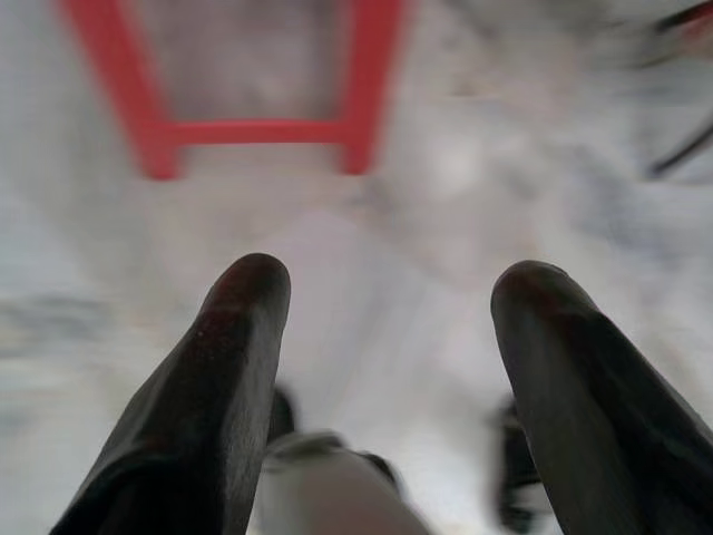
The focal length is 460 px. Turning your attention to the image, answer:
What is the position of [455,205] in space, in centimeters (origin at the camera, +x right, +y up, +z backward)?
(15.3, 10.5, -72.4)

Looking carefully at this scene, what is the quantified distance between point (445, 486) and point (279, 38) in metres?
0.738

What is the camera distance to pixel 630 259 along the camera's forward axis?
30.00 inches

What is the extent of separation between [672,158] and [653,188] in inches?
2.31

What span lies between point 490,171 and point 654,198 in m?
0.303

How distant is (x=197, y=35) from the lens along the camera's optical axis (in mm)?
753

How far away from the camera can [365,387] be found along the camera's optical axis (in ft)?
2.049

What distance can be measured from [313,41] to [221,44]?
15.4 cm

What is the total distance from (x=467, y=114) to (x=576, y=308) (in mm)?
731

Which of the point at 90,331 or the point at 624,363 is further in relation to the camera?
the point at 90,331

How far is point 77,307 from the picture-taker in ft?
1.929

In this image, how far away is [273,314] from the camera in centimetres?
8.8

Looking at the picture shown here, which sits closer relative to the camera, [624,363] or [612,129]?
[624,363]

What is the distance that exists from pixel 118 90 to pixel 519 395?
0.459 m

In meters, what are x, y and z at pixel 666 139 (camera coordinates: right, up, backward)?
(0.547, 0.235, -0.800)

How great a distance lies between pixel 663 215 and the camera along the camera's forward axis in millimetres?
782

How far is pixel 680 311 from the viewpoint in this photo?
0.766 metres

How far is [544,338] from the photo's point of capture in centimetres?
8.1

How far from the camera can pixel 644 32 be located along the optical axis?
820mm

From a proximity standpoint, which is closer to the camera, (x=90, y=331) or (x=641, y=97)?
(x=90, y=331)

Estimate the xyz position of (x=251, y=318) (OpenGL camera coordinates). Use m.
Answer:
(-0.017, -0.008, -0.074)

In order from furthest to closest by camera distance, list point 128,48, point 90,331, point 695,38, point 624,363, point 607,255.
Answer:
point 695,38, point 607,255, point 90,331, point 128,48, point 624,363

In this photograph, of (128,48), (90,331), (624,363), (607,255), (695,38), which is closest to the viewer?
(624,363)
